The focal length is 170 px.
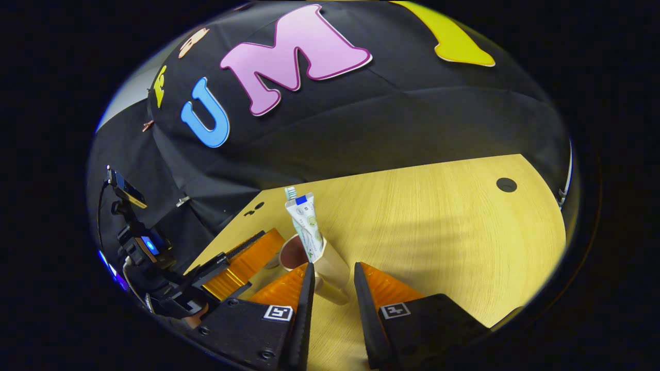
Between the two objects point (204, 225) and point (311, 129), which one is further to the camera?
point (204, 225)

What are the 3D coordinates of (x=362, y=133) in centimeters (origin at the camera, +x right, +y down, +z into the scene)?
(8.6, -17.4, 41.9)

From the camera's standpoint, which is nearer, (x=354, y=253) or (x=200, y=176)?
(x=354, y=253)

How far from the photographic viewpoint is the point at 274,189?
33.30 inches

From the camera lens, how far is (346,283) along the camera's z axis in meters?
0.227

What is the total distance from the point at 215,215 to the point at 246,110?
2.846 feet

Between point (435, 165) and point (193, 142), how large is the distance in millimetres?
1076

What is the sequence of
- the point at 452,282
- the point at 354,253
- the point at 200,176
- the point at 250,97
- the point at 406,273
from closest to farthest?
the point at 452,282, the point at 406,273, the point at 354,253, the point at 250,97, the point at 200,176

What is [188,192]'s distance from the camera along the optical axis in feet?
2.666

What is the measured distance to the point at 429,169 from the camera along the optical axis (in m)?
0.408

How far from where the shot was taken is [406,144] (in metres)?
0.406

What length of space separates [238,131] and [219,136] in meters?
0.130

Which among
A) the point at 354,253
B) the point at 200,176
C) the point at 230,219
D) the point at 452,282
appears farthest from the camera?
the point at 230,219

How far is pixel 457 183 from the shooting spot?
1.007 ft

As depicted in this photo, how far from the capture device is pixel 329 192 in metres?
0.554

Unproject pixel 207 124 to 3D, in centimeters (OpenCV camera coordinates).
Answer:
(-52.2, -31.5, 50.5)

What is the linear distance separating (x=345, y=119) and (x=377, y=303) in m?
0.429

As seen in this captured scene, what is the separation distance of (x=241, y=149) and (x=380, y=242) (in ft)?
2.056

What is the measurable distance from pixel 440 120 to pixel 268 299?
476 mm

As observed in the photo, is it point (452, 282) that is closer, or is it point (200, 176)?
point (452, 282)

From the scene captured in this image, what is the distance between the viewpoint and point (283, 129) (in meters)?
0.467

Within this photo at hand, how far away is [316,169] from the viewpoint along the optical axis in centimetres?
59.1

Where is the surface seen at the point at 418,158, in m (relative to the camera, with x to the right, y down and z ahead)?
(0.258, -0.105, 0.429)
